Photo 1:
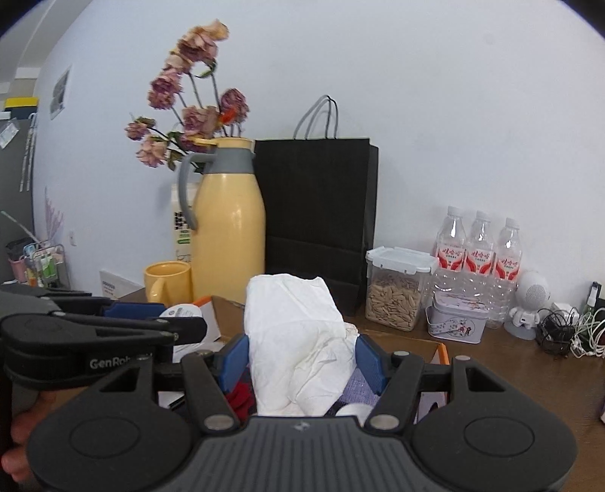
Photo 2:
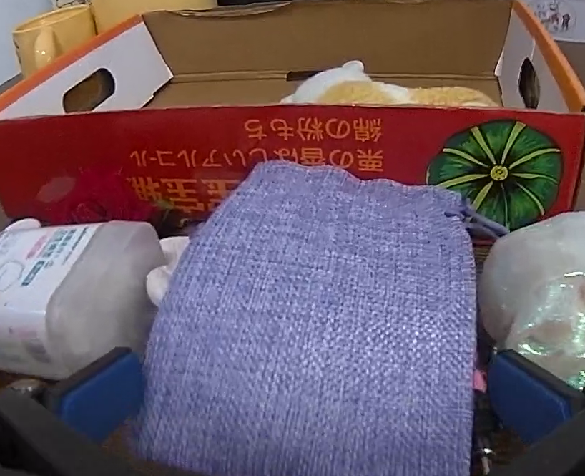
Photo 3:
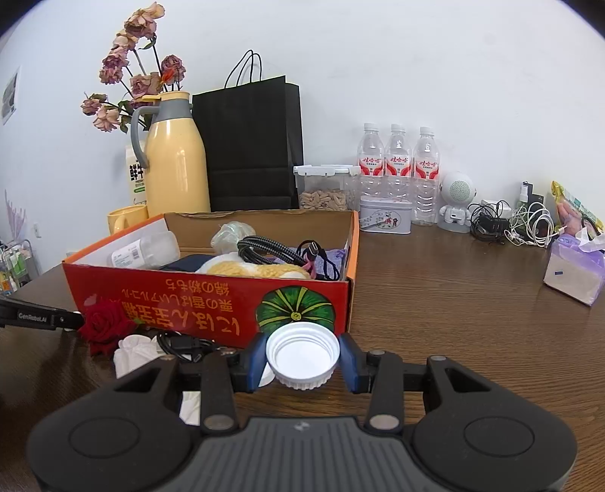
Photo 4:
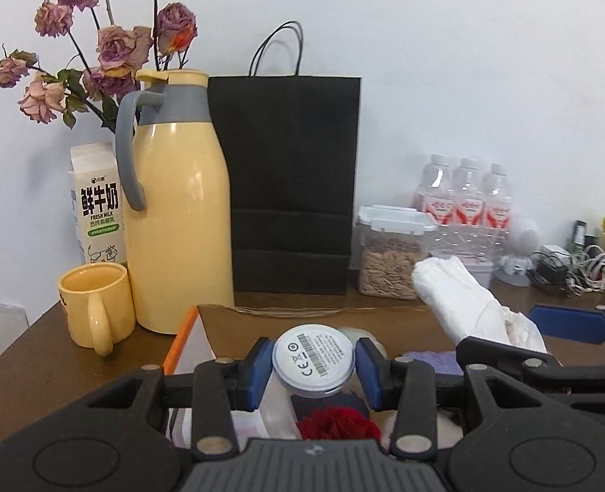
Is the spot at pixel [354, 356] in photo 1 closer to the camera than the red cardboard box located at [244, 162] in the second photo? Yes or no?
Yes

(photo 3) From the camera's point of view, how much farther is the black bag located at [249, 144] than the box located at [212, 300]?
0.342 m

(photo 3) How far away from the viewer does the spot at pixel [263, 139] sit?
0.536 m

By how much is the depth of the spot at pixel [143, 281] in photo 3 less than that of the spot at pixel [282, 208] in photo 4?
0.277 m

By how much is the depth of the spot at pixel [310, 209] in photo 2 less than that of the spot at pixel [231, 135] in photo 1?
0.304 m

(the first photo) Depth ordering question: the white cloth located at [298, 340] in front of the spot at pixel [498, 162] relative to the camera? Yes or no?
Yes

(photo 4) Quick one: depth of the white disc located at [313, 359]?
0.140 m

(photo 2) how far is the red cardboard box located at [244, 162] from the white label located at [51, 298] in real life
0.104 m

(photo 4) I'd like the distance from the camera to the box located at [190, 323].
0.290 m

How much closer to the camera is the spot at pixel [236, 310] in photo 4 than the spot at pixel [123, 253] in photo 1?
0.662 m

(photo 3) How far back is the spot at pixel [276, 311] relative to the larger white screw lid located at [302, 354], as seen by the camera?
0.075 m

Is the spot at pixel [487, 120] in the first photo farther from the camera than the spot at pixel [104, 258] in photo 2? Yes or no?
Yes

